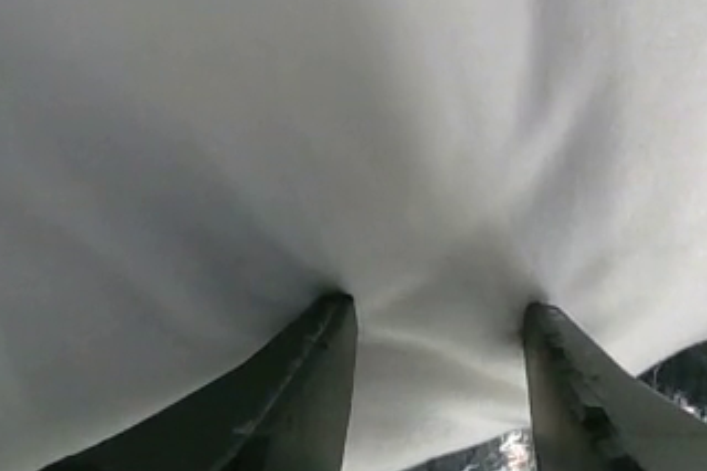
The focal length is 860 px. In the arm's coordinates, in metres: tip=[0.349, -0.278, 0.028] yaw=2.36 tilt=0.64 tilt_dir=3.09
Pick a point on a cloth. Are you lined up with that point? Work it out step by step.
Cloth: at (180, 7)
Where the gripper would land if lowered straight down: (408, 301)
Offset right in the picture ≈ -0.034 m
Offset up in the picture ≈ 0.057 m
Picture right, in the arm's axes = (cos(yaw), sin(yaw)) = (cos(2.36), sin(2.36)) = (-0.710, 0.704)
Picture up, in the arm's axes = (-sin(yaw), cos(yaw)) = (-0.704, -0.710)
Move = offset right × picture right + offset up × picture up = -0.034 × (-0.710, 0.704) + 0.057 × (-0.704, -0.710) = (-0.016, -0.064) m
New position = tip + move = (0.349, -0.278) + (-0.016, -0.064) = (0.333, -0.342) m
Distance to move = √((-0.016)² + (-0.064)²) = 0.066 m
Lined up (within 0.02 m)? 0.066 ≥ 0.02, so no
